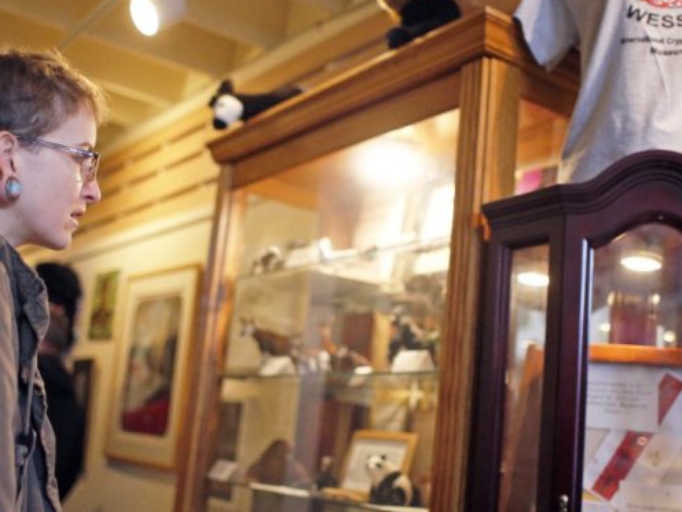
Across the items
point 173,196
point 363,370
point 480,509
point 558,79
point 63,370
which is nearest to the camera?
point 480,509

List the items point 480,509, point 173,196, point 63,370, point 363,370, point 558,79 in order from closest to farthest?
point 480,509, point 558,79, point 363,370, point 63,370, point 173,196

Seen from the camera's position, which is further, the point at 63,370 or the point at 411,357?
the point at 63,370

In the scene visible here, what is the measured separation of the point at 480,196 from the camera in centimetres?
203

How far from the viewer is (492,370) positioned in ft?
6.27

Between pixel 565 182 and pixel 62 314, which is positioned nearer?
pixel 565 182

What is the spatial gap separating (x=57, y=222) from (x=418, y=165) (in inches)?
50.3

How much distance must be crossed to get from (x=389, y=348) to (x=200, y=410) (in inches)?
26.8

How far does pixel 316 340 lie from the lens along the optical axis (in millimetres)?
2801

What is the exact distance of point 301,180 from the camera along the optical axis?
2.82 meters

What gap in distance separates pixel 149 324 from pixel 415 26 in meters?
2.47

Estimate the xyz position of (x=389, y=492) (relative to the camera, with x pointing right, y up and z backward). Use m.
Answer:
(0.12, -0.59, -2.40)

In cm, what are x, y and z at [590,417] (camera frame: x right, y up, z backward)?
(45, -29, -176)

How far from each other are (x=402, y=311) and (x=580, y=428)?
823 mm

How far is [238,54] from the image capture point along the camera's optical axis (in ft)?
14.3

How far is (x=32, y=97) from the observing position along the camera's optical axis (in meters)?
1.22

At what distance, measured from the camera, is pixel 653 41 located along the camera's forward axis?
77.0 inches

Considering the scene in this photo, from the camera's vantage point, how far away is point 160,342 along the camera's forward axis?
4.29 m

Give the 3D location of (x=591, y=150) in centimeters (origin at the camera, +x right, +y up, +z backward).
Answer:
(50, 21, -194)

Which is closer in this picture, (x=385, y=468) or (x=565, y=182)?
(x=565, y=182)

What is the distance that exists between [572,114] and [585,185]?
0.37 meters

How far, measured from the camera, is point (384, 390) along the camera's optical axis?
2.53 metres

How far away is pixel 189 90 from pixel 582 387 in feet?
11.0
